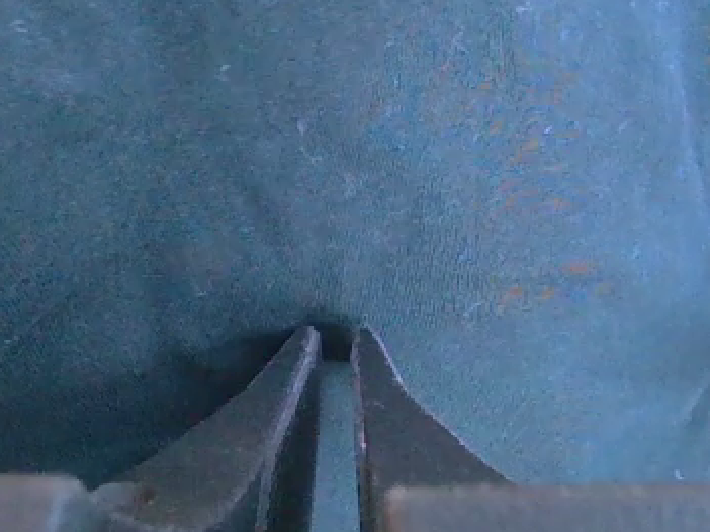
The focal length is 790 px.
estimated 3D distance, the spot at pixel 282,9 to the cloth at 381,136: 0.029 m
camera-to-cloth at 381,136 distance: 0.141 m
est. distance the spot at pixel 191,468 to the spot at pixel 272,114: 0.064 m
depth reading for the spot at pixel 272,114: 0.128 m
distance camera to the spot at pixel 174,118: 0.119 m
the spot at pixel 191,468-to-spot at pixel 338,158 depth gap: 0.053 m
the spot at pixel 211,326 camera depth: 0.131 m
